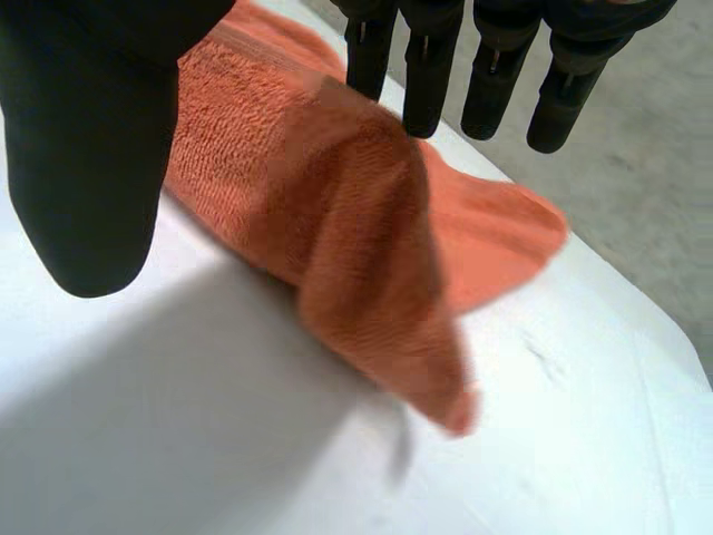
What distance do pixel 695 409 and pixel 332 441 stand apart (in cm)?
41.2

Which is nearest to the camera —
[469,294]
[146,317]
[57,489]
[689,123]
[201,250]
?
[57,489]

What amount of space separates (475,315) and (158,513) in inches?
8.91

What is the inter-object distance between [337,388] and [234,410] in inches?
1.92

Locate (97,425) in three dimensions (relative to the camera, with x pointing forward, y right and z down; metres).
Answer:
(0.130, -0.076, 0.048)

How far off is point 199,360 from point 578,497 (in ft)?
0.680

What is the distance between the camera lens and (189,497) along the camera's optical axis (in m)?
0.130

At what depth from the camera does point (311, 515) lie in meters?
0.147

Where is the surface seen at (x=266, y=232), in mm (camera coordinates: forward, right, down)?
(200, -39, -14)

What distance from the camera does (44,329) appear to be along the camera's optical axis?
140mm

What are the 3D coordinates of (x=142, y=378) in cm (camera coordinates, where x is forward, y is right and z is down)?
(14.7, -7.1, 3.9)

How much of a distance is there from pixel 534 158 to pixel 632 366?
1.095ft

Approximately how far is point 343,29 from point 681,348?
0.642 m

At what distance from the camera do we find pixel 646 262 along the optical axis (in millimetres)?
608

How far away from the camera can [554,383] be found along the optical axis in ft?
0.972

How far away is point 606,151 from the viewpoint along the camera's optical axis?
58.2 centimetres

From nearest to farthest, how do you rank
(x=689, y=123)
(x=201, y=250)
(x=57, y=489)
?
(x=57, y=489) → (x=201, y=250) → (x=689, y=123)

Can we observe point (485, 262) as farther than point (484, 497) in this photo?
Yes

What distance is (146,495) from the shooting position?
12.4 centimetres

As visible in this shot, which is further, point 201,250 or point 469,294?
point 469,294

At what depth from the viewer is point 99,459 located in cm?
12.4

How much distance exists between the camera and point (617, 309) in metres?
0.491

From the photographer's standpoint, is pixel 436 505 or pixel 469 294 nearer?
pixel 436 505
